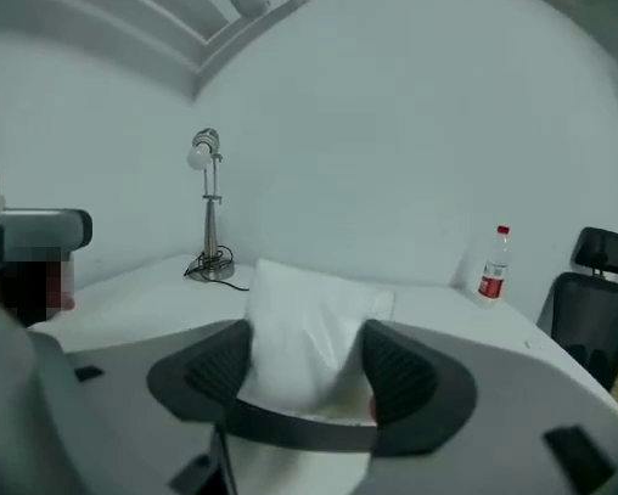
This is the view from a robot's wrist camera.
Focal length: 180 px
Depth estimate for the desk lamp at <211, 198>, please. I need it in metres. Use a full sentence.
In this image, the depth of the desk lamp at <211, 198> is roughly 0.491 metres.
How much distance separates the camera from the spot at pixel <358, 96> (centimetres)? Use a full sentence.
From the viewpoint of this photo, the spot at pixel <358, 96> is 45.6 centimetres away.
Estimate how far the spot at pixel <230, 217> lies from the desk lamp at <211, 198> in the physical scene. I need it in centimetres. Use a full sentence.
Taking depth into account, the desk lamp at <211, 198> and the spot at pixel <230, 217> are 16.7 centimetres apart.
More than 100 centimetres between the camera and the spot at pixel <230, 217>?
no
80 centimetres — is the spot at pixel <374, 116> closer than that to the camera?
yes
